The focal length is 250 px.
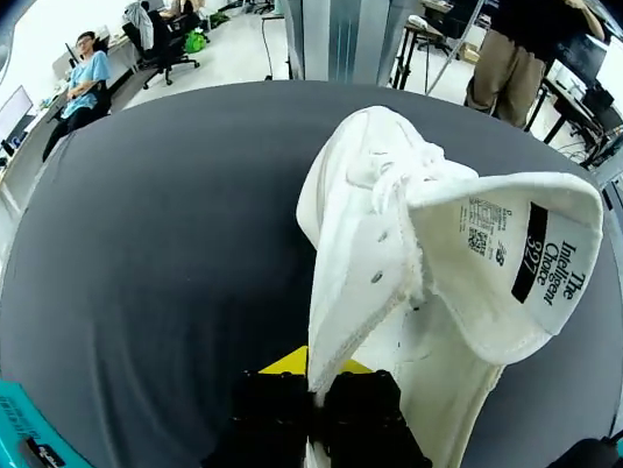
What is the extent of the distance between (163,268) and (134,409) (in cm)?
16.2

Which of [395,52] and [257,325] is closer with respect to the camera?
[257,325]

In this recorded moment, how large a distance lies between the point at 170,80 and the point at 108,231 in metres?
2.649

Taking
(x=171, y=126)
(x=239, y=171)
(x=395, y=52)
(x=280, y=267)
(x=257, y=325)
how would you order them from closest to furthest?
1. (x=257, y=325)
2. (x=280, y=267)
3. (x=239, y=171)
4. (x=171, y=126)
5. (x=395, y=52)

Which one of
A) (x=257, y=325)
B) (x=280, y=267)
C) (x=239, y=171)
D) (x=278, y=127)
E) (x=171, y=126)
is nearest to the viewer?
(x=257, y=325)

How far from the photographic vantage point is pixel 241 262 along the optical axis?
0.748 ft

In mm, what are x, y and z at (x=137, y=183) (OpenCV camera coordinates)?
(-249, -78, 285)

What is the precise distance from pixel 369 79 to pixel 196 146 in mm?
597

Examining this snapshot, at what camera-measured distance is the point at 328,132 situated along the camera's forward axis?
1.010 feet

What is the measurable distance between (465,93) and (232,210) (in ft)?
7.963

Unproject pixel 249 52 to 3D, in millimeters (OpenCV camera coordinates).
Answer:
(-698, -2049, 2152)

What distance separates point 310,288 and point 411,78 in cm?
217.0

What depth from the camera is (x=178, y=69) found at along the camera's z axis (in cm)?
214.1

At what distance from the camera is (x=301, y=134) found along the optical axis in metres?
0.307

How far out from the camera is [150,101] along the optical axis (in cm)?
39.9

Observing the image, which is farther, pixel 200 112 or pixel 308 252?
pixel 200 112

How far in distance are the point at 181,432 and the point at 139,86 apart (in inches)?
136.99

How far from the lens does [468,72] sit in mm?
1976

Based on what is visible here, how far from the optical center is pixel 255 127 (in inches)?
12.51

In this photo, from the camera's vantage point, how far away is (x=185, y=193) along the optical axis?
0.269 m

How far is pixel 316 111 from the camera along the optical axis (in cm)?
33.1

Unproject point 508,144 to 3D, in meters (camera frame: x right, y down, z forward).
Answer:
(0.353, -0.172, 0.320)

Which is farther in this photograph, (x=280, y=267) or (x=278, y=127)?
(x=278, y=127)
